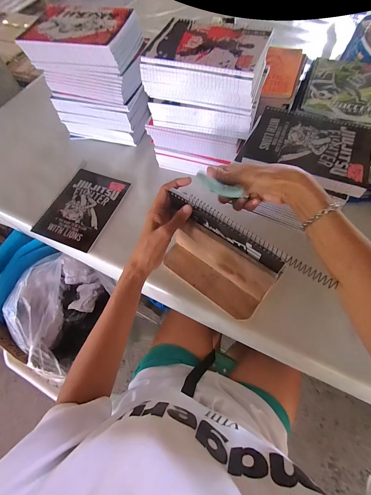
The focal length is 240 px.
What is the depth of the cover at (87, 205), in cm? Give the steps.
Edges: (102, 175), (57, 242)
True span: about 18.6 cm
Span in the image = sqrt((102 - 57)^2 + (242 - 175)^2) = 81 px
Distance from the camera = focal length * true span / span in the image = 240 * 18.6 / 81 = 55.1 cm
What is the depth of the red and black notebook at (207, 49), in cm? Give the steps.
Edges: (152, 40), (264, 56)
True span: about 19.9 cm
Span in the image = sqrt((264 - 152)^2 + (56 - 40)^2) = 113 px
Distance from the camera = focal length * true span / span in the image = 240 * 19.9 / 113 = 42.3 cm
